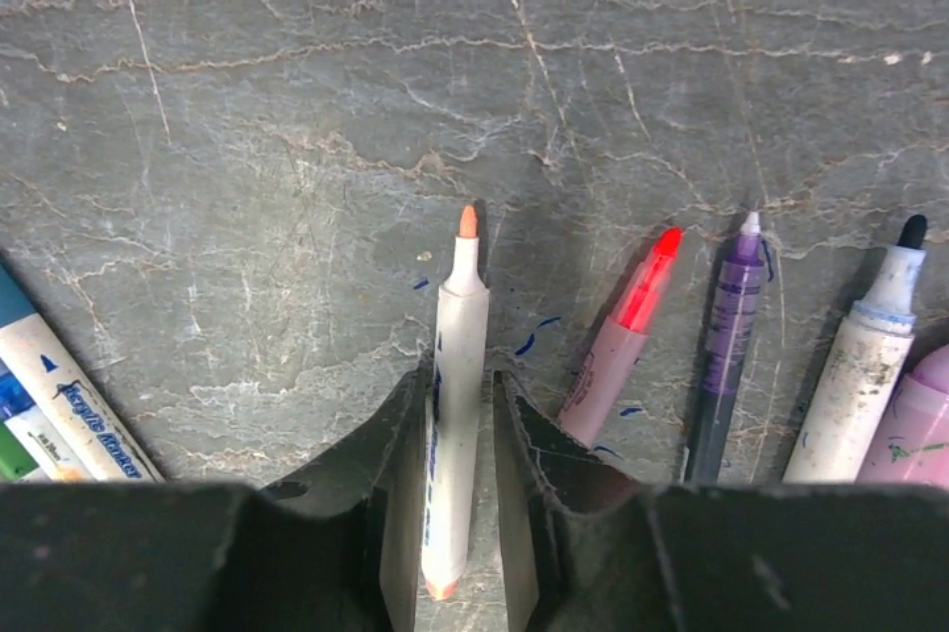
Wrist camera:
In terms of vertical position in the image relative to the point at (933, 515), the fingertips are further up.
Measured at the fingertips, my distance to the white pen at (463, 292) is 26 millimeters.
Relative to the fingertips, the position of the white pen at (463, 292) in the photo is higher.
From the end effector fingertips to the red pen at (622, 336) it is 43 millimeters.
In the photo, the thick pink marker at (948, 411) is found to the right of the gripper.
